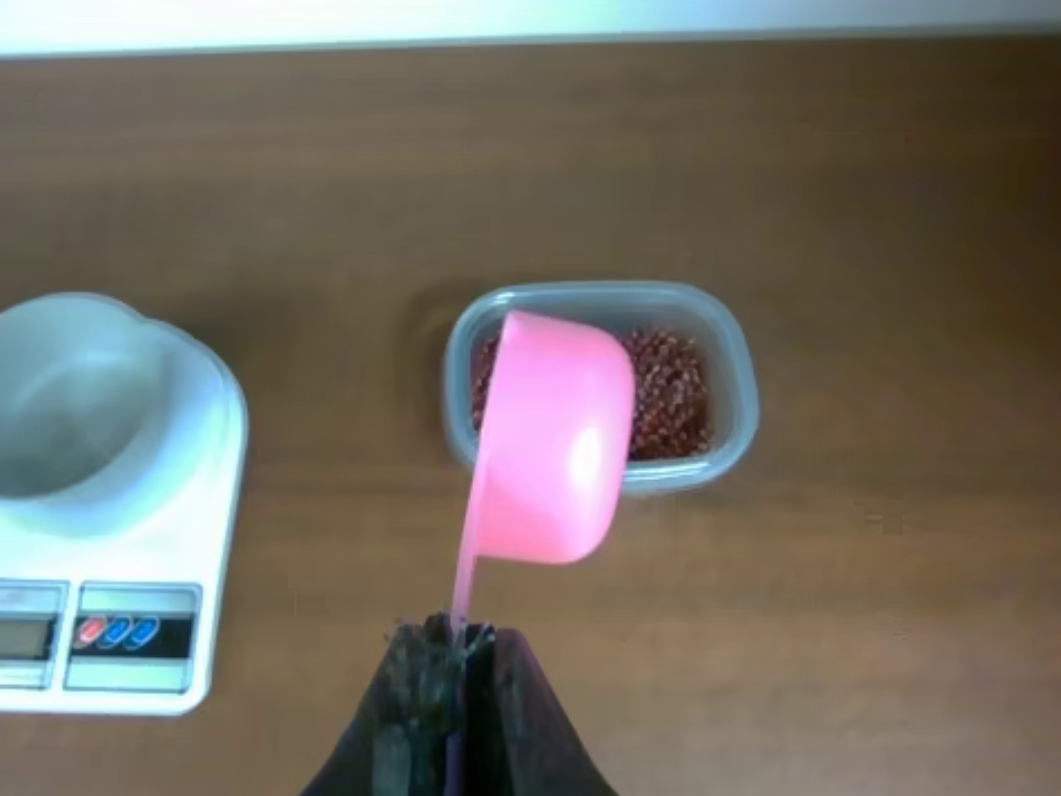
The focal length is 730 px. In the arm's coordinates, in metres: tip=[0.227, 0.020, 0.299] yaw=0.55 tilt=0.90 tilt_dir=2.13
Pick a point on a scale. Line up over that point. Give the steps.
Scale: pixel (74, 591)
Going straight down, the gripper lands at: (481, 744)
Gap right in the image ≈ -0.220 m
Gap up in the image ≈ 0.072 m
Image right, in the arm's axes = (cos(yaw), sin(yaw)) = (cos(0.55), sin(0.55)) = (0.853, 0.523)
Image up, in the arm's axes = (-sin(yaw), cos(yaw)) = (-0.523, 0.853)
Move = gap right × image right + gap up × image up = -0.220 × (0.853, 0.523) + 0.072 × (-0.523, 0.853) = (-0.225, -0.054) m
Goal = tip + move = (0.227, 0.020) + (-0.225, -0.054) = (0.002, -0.034) m
Distance to move = √((-0.225)² + (-0.054)²) = 0.231 m
Lined up already (within 0.02 m)? 0.231 ≥ 0.02, so no
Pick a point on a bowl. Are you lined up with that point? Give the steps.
Bowl: pixel (620, 308)
Going straight down, the gripper lands at: (481, 744)
Gap right in the image ≈ 0.081 m
Gap up in the image ≈ 0.225 m
Image right, in the arm's axes = (cos(yaw), sin(yaw)) = (cos(0.55), sin(0.55)) = (0.853, 0.523)
Image up, in the arm's axes = (-sin(yaw), cos(yaw)) = (-0.523, 0.853)
Move = gap right × image right + gap up × image up = 0.081 × (0.853, 0.523) + 0.225 × (-0.523, 0.853) = (-0.049, 0.234) m
Goal = tip + move = (0.227, 0.020) + (-0.049, 0.234) = (0.178, 0.254) m
Distance to move = √((-0.049)² + 0.234²) = 0.239 m
Lined up (within 0.02 m)? 0.239 ≥ 0.02, so no
